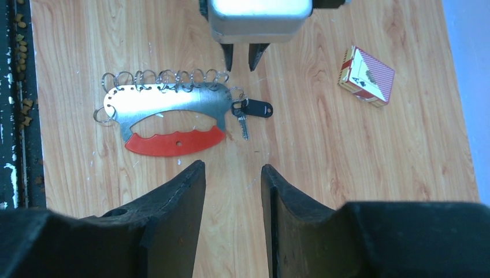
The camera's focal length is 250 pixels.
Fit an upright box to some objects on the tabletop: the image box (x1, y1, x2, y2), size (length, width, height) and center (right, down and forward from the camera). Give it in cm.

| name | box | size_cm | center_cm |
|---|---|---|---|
| small matchbox | [339, 46, 395, 107] | [9.6, 6.9, 2.1] | [19.5, -9.8, 40.5] |

